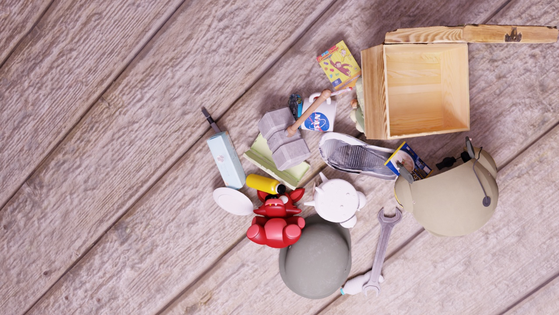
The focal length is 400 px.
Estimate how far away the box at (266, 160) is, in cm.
120.2
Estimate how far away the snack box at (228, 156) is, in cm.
122.1
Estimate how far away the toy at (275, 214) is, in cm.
118.0
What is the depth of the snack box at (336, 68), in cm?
115.2
